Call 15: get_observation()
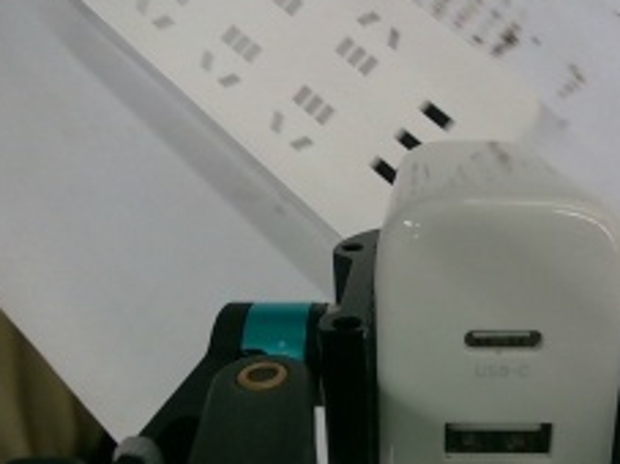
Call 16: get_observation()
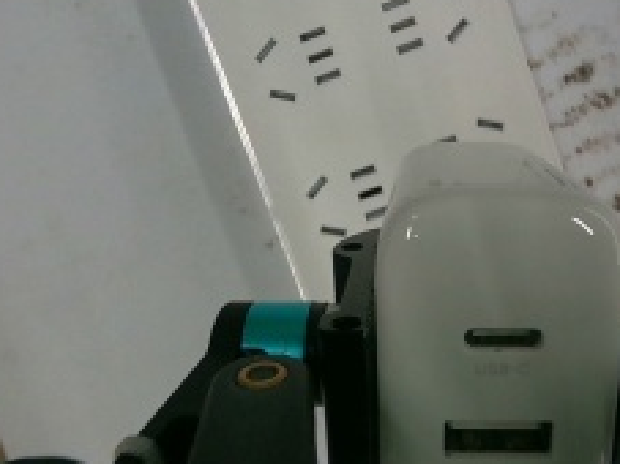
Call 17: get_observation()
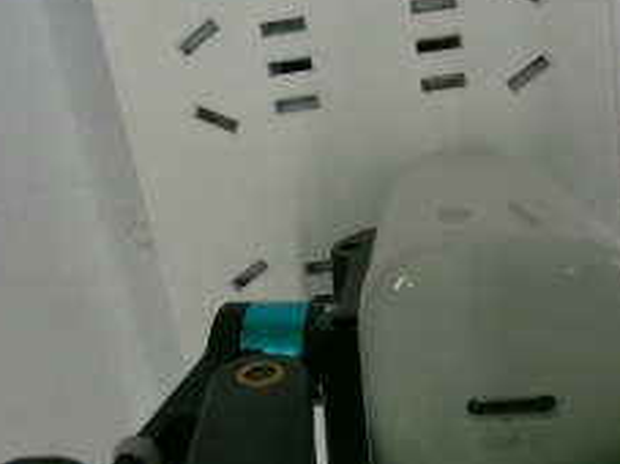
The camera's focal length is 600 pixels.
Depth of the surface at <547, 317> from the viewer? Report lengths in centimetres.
around 5.7 centimeters
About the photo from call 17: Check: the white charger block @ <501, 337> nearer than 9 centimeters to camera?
yes
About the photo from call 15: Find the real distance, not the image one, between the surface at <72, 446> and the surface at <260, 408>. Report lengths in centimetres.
around 44.2 centimeters
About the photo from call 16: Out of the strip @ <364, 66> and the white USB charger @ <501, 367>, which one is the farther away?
the strip
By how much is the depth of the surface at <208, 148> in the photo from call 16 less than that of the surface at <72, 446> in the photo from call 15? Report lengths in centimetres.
24.3 centimeters
